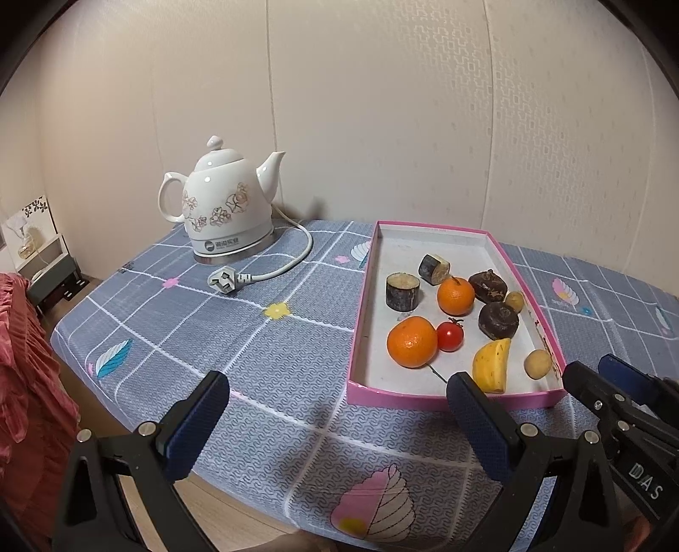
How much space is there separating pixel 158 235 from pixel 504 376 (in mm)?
946

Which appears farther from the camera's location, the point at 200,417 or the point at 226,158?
the point at 226,158

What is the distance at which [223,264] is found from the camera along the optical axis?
15.02 inches

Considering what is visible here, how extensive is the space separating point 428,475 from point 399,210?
42.1 cm

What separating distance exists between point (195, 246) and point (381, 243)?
0.999 ft

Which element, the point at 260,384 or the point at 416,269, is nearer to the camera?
the point at 260,384

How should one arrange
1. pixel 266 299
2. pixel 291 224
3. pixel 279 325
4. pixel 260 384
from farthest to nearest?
pixel 291 224
pixel 266 299
pixel 279 325
pixel 260 384

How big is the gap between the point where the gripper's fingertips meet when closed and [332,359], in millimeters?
95

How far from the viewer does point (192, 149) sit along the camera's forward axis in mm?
486

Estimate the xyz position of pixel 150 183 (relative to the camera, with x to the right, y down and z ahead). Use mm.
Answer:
(-568, -342, 585)

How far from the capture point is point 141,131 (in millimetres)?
484

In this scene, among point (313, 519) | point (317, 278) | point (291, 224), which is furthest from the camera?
point (291, 224)

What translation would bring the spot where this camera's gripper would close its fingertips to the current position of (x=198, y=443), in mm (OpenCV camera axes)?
(-48, 16, -59)

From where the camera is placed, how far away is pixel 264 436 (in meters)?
0.17

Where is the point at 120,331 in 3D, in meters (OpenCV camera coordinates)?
(-0.291, 0.048, 0.258)

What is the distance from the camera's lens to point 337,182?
0.46 metres

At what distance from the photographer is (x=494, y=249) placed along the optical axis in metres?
0.34

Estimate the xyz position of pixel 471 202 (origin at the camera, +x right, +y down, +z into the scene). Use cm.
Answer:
(23.5, -16.4, 39.3)

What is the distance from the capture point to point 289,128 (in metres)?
0.41

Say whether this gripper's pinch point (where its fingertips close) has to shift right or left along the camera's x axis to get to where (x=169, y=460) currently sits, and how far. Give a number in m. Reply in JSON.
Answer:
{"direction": "left", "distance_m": 0.048}

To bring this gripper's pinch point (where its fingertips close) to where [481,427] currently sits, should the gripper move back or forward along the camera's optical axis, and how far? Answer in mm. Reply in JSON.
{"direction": "back", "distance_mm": 58}

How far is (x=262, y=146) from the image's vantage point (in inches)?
17.63

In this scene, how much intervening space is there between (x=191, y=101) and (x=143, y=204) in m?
0.42

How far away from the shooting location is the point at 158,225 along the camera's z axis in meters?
0.68

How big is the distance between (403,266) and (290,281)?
0.15 metres

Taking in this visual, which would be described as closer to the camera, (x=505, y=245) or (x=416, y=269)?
(x=416, y=269)

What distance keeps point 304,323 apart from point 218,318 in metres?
0.10
